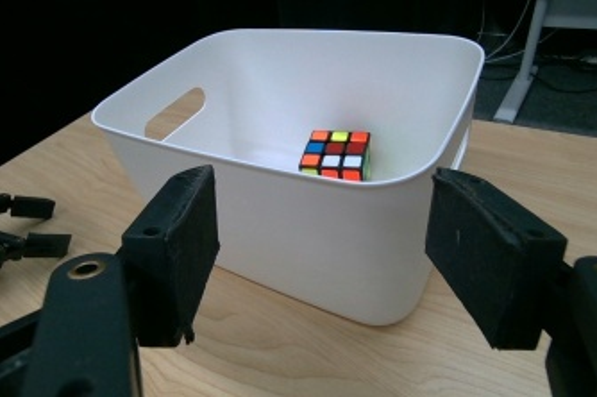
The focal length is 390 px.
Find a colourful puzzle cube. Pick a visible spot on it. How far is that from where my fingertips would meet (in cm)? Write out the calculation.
Where the fingertips would meet: at (320, 212), depth ≈ 11.2 cm
Colourful puzzle cube: at (336, 151), depth ≈ 34.8 cm
Forward = object depth − fingertip depth = 34.8 − 11.2 = 23.6 cm
Right of the fingertips ≈ 3.3 cm
Down from the fingertips ≈ -3.7 cm
Distance = √(forward² + right² + down²) = √(23.6² + 3.3² + (-3.7)²) = 24.1 cm
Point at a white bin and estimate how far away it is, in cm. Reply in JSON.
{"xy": [324, 235], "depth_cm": 22.1}
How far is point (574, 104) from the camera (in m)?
1.489
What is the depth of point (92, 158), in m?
0.536
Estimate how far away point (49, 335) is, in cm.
5.4
